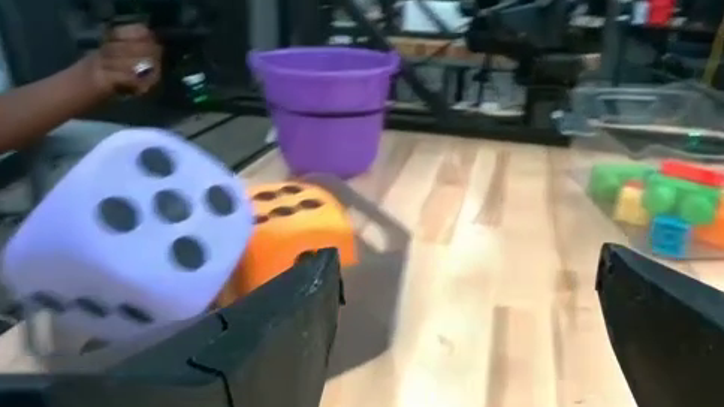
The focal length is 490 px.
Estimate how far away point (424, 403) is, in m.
0.291
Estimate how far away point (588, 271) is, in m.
0.428
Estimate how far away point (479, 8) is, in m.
0.619
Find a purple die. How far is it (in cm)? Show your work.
Location: (123, 253)
Endpoints: (69, 326), (201, 150)
Size in pixels = sqrt((201 - 69)**2 + (326 - 150)**2) = 220 px
Physical size ~ 9.8 cm
Distance from the camera = focal length * physical size / size in pixels = 490 * 9.8 / 220 = 21.8 cm
